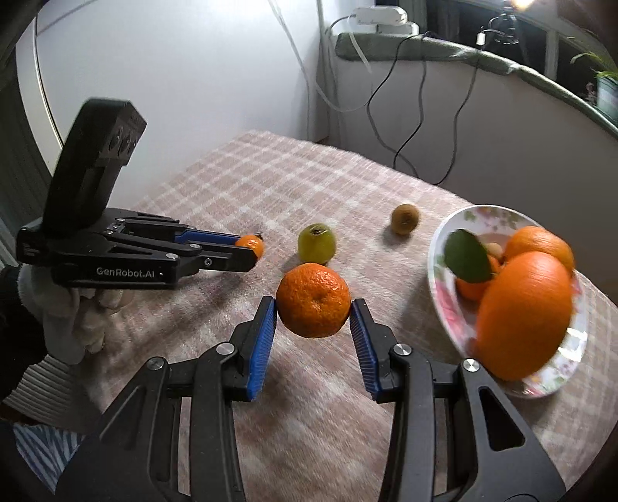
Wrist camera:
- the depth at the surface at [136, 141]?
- roughly 13.9 cm
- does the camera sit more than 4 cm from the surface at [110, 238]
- yep
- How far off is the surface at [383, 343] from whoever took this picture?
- roughly 8.2 cm
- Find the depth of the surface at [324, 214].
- roughly 24.6 cm
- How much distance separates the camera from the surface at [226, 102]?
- roughly 39.5 cm
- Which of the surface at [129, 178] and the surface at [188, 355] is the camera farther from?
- the surface at [129, 178]
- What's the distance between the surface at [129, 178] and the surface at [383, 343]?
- roughly 44.2 cm
